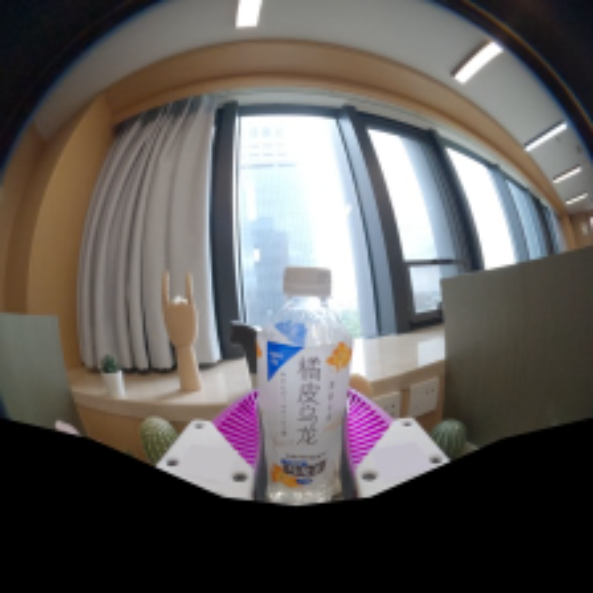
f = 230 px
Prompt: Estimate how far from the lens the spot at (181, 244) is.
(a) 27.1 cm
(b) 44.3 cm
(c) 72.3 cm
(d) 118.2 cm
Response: c

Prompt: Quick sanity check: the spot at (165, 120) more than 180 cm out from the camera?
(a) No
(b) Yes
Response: a

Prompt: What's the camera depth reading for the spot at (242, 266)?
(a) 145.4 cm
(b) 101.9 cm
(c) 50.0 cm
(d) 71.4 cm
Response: b

